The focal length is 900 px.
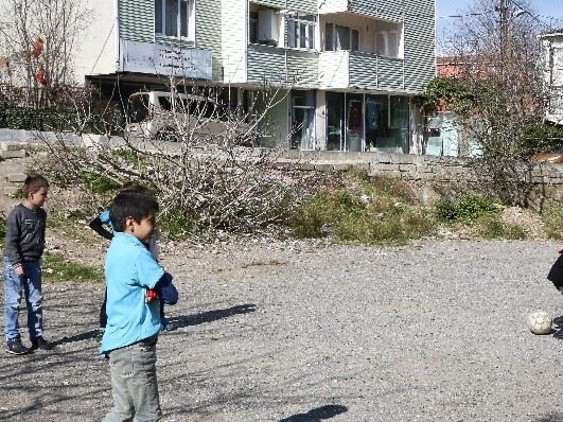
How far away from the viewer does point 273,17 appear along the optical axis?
116 ft

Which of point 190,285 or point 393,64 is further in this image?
point 393,64

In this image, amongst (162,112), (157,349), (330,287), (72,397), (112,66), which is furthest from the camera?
(112,66)

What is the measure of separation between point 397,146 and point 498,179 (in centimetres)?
1783

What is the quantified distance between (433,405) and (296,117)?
30.6 m

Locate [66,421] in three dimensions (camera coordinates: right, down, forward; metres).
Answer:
(-1.50, 1.47, 6.29)

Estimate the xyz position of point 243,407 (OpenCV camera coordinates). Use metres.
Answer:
(-0.28, 1.45, 6.62)

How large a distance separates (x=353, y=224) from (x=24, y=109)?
10307 millimetres

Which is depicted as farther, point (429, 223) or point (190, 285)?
point (429, 223)

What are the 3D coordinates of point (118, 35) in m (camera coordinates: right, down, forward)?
(-5.29, -5.70, 29.29)

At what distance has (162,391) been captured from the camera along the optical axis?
705cm

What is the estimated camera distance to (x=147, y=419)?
4.65m

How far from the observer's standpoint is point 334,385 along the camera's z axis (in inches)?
283

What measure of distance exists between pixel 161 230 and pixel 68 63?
1501cm

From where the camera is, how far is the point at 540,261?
15.8m

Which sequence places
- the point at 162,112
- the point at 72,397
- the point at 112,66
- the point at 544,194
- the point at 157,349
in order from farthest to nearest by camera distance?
the point at 112,66
the point at 544,194
the point at 162,112
the point at 157,349
the point at 72,397

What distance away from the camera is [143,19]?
3022cm

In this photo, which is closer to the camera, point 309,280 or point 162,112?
point 309,280

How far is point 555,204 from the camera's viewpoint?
77.2 ft

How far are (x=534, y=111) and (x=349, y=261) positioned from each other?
28.5 metres

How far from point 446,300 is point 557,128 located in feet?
103

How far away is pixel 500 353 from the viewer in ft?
27.1

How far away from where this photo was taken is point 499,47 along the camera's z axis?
47.8 m
